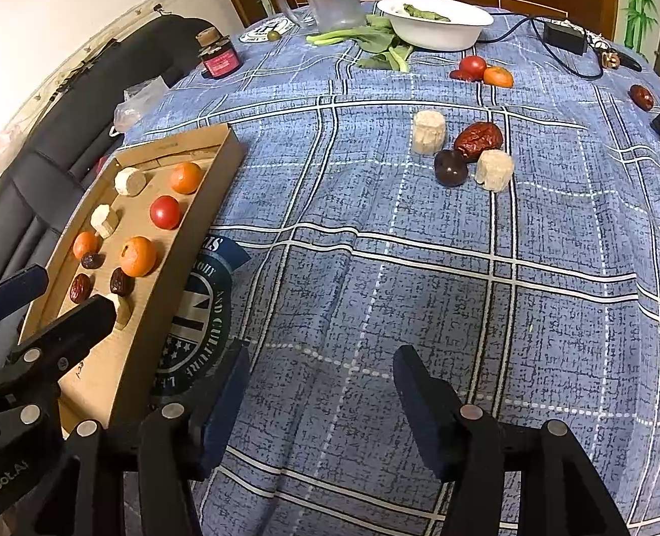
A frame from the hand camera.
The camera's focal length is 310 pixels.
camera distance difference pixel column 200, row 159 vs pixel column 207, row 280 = 7.7cm.
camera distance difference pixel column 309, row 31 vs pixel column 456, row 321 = 26.7cm.
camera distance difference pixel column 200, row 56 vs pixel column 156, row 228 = 12.0cm.
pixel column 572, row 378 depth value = 12.8cm.
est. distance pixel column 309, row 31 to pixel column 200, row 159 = 34.7cm.
